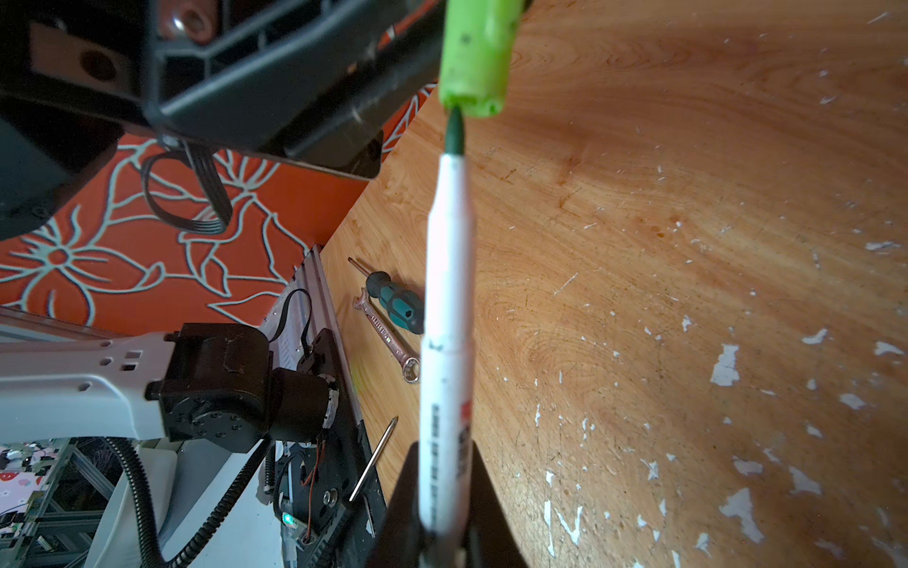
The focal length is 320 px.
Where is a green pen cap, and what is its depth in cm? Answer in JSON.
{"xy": [480, 22], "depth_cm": 4.6}
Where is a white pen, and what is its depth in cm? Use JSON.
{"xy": [449, 358], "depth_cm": 5.7}
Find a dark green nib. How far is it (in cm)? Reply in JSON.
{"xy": [455, 121], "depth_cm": 5.5}
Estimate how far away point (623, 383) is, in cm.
17.8
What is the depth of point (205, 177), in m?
0.12
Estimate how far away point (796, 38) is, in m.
0.19
